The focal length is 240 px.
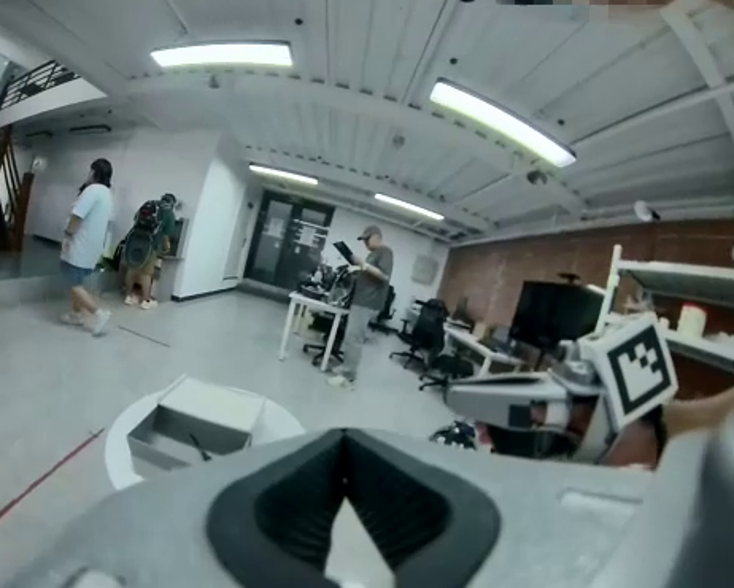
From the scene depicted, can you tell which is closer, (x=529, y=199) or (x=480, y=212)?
(x=529, y=199)

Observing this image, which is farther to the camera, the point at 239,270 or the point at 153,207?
the point at 239,270

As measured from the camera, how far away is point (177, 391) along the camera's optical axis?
467 millimetres

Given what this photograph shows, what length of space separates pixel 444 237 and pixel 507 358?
3.337 meters

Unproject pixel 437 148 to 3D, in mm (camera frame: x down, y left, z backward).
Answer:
(-1919, -966, -2924)

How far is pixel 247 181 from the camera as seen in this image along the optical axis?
435.4cm

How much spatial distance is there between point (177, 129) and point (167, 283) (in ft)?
8.657

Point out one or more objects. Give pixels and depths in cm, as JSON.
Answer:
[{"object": "box", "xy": [196, 426], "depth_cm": 42.5}]

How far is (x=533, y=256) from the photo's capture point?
3.493 metres

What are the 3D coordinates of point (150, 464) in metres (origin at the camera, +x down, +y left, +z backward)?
(0.351, 0.436, -0.300)

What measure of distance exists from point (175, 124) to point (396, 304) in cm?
558.2

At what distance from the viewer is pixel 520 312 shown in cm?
285.8

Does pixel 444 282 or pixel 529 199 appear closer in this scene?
pixel 529 199

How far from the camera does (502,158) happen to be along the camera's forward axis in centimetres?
246.4

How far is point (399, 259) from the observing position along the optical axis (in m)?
5.398

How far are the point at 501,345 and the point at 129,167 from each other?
6563mm

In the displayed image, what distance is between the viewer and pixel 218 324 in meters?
2.862

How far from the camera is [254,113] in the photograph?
8.816 ft
